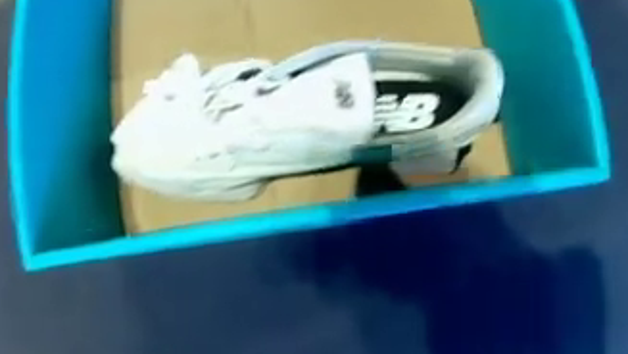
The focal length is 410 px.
For my lab report, what is the width of the shoe at [219, 133]? -> roughly 7.7 centimeters
What's the camera depth reading for the shoe at [219, 133]? -> roughly 24.5 centimeters
